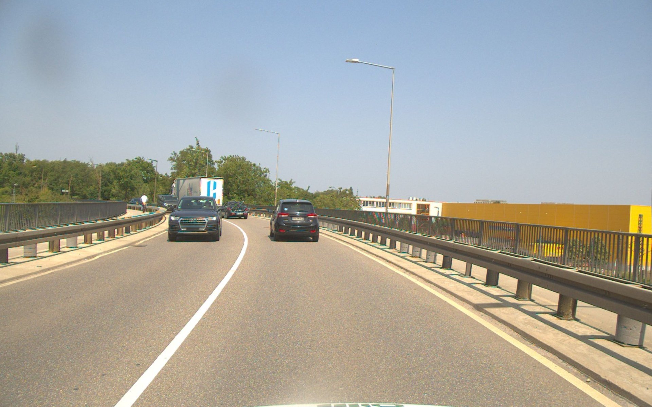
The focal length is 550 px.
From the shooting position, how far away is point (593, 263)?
37.6ft

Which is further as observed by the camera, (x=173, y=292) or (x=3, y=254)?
(x=3, y=254)

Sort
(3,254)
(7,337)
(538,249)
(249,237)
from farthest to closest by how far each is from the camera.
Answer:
(249,237) → (538,249) → (3,254) → (7,337)

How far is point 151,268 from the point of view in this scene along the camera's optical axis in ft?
40.9

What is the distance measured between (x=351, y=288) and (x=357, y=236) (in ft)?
43.8

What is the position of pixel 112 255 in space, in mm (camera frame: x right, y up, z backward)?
(-6025, -1465, -15126)

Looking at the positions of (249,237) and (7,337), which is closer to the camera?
(7,337)

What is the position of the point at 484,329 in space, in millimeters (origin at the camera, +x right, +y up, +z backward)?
(1890, -1517, -6757)

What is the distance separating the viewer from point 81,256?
14.0 metres

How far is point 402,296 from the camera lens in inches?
362

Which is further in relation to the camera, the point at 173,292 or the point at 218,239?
the point at 218,239

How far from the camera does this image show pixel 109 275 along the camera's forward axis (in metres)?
11.3

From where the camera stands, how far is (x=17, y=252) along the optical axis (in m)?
13.8

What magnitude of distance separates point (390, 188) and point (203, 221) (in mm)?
11978

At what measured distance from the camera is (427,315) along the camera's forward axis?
7.54 meters

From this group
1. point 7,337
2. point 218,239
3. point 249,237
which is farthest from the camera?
point 249,237

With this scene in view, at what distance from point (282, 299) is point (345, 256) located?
7324mm

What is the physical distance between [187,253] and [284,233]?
4998 mm

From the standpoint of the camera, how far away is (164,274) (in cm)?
1162

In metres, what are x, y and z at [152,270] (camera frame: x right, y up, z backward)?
(-3.96, -1.48, -12.17)

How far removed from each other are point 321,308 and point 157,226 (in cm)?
2316

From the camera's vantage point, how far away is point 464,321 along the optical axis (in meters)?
7.16

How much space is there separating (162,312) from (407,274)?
19.4ft
